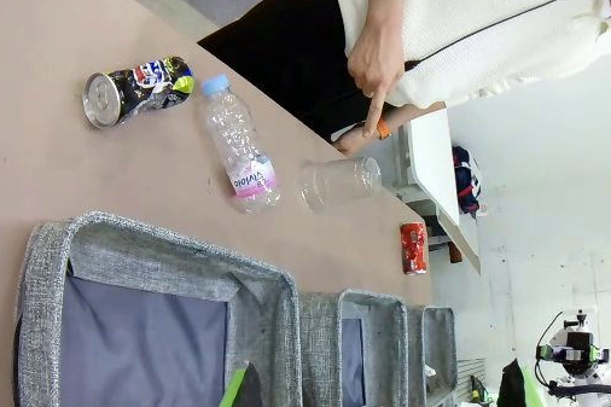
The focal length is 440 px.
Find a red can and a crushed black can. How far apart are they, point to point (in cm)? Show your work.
Red can: at (413, 231), depth ≈ 106.3 cm
Crushed black can: at (120, 94), depth ≈ 31.1 cm
Gap across the image ≈ 34.0 cm
Depth gap = 106.3 - 31.1 = 75.2 cm
Total distance = √(gap across the image² + depth gap²) = √(34.0² + 75.2²) = 82.5 cm
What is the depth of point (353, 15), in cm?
64.8
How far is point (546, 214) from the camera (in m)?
3.478
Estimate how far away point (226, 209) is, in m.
0.504
